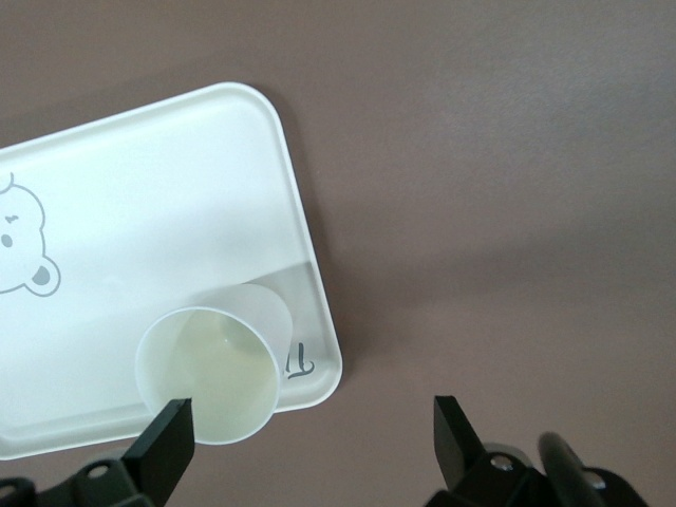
> Which way, and how far, should the hand shift sideways to be centered on the white cup seen at (219,353)? Roughly is fine.
Left by 75 mm.
> I need to point straight at the tray seen at (142,210). How much left/right, how much up/down? Roughly is fine.
Left by 125 mm, up by 76 mm.
> how far forward must the claw go to be level with the tray seen at (142,210)
Roughly is fine.
Around 128 mm.
> how far till the fingertips are even with the white cup seen at (219,353)
Roughly is fine.
Around 126 mm.
